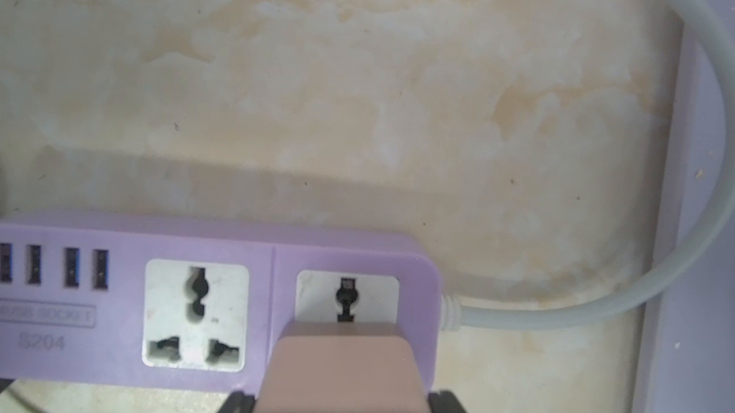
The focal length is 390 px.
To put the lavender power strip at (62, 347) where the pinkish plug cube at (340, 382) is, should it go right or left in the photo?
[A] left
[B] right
[B]

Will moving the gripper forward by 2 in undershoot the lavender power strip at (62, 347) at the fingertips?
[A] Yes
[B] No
[B]

